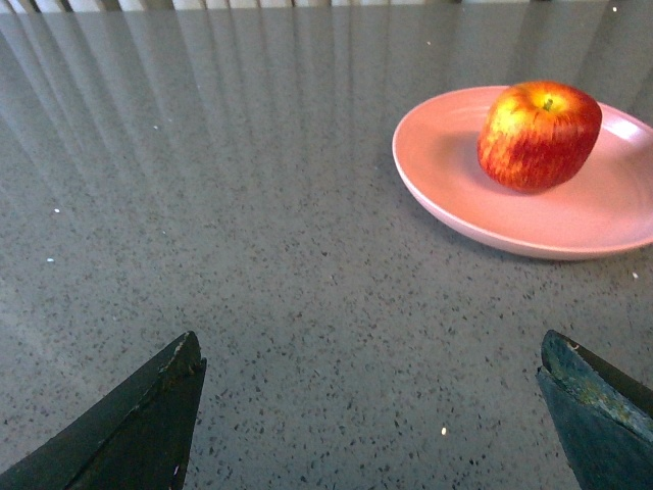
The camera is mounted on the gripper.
To grasp the apple, the gripper must open about 6.7 centimeters.
The apple is at a depth of 24.5 centimeters.
